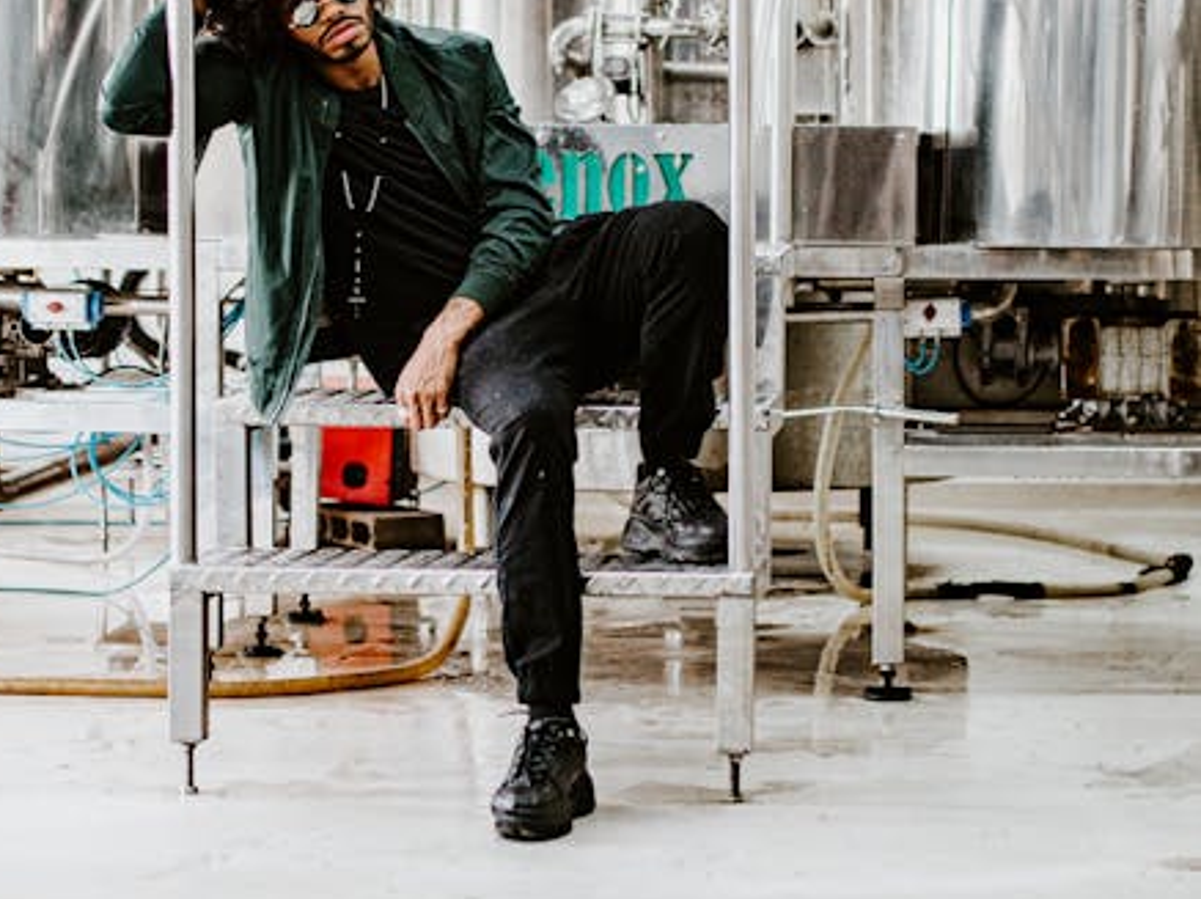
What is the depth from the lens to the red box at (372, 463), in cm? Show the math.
Edge pixels: (318, 475), (414, 476)
True size parallel to the image plane ≈ 19.7 cm
Size in pixels = √((414 - 318)² + (476 - 475)²) = 96 px
Focal length ≈ 2370 px
Distance = focal length × true size / size in pixels = 2370 × 19.7 / 96 = 486.3 cm
